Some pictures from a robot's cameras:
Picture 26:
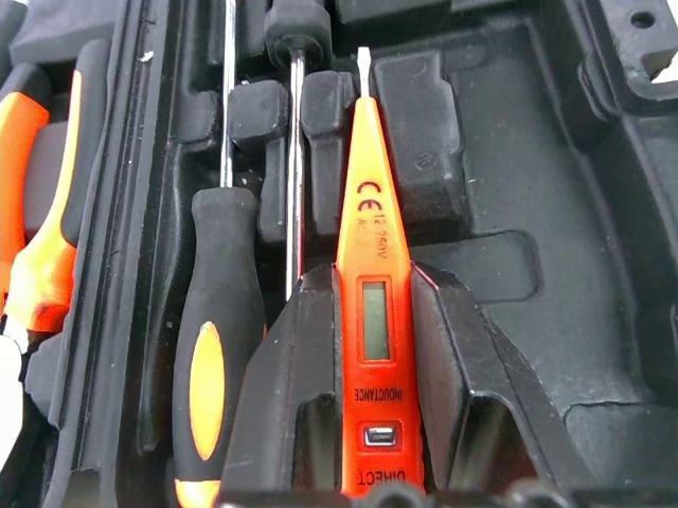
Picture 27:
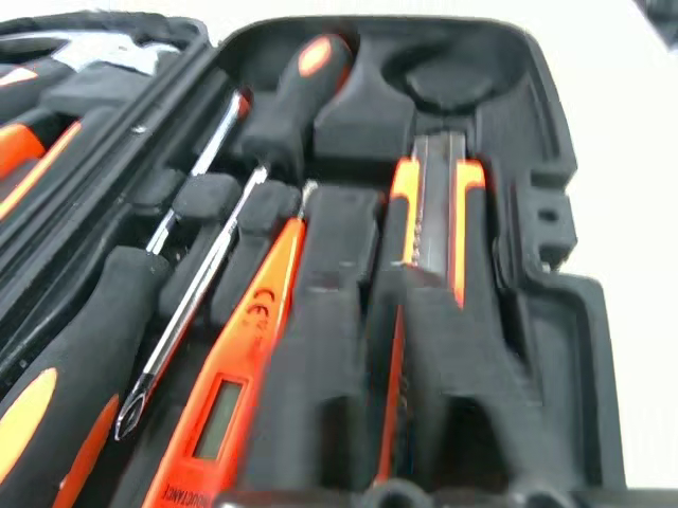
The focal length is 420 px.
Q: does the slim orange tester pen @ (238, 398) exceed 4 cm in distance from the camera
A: Yes.
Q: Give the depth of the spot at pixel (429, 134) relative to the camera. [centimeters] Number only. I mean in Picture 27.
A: 15.6
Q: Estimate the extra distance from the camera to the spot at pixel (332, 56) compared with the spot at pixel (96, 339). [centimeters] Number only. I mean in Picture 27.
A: 7.8
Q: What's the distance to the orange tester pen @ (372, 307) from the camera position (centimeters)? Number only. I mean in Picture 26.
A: 9.1
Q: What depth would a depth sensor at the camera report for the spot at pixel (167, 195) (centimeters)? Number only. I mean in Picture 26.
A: 12.1
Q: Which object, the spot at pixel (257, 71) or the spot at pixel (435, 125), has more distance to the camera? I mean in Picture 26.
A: spot at pixel (257, 71)
